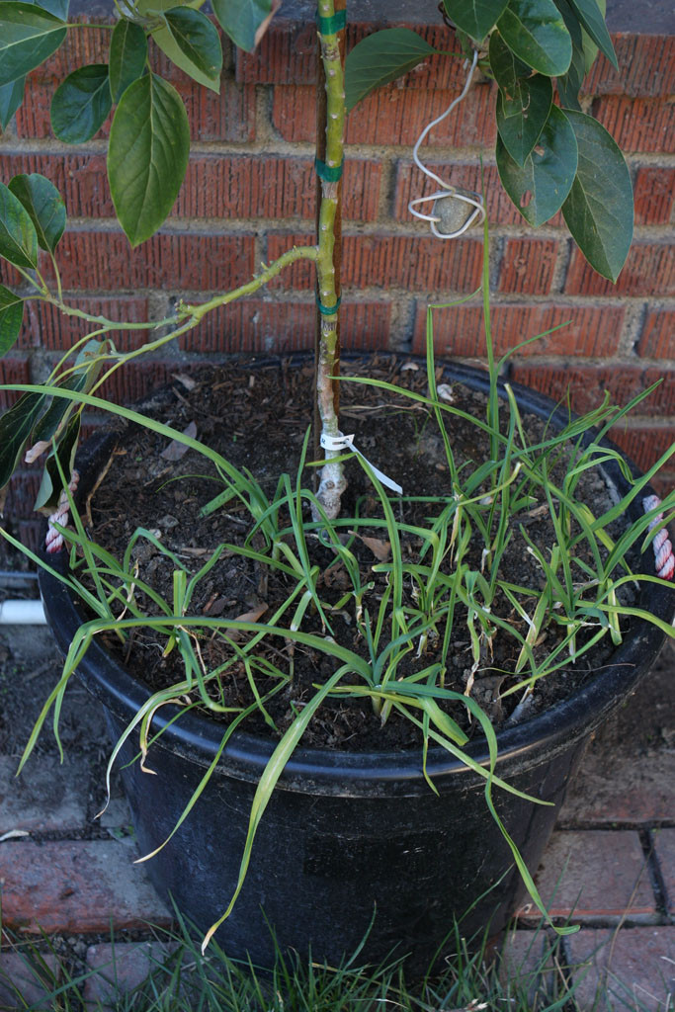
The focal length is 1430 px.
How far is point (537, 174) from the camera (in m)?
1.205
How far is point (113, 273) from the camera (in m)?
1.675
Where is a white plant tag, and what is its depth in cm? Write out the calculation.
Pixel: (349, 445)
Endpoints: (322, 432), (402, 491)
Size in pixels = √((402 − 322)² + (491 − 432)²) = 99 px
True size ≈ 9.6 cm
Distance from the camera = focal length × true size ÷ size in pixels = 1430 × 9.6 ÷ 99 = 138.7 cm
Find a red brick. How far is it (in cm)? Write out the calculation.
Pixel: (197, 102)
Endpoints: (18, 111), (253, 113)
Size in pixels = √((253 − 18)² + (113 − 111)²) = 235 px
True size ≈ 25.6 cm
Distance from the camera = focal length × true size ÷ size in pixels = 1430 × 25.6 ÷ 235 = 155.8 cm
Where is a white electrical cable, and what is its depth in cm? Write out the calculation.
Pixel: (447, 185)
Endpoints: (442, 238), (474, 49)
Size in pixels = √((474 − 442)² + (238 − 49)²) = 192 px
True size ≈ 17.5 cm
Distance from the camera = focal length × true size ÷ size in pixels = 1430 × 17.5 ÷ 192 = 130.3 cm
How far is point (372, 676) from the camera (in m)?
1.226
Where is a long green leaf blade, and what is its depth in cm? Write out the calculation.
Pixel: (148, 155)
Endpoints: (137, 244), (154, 74)
Size in pixels = √((154 − 137)² + (244 − 74)²) = 171 px
True size ≈ 13.1 cm
Distance from the camera = focal length × true size ÷ size in pixels = 1430 × 13.1 ÷ 171 = 109.5 cm
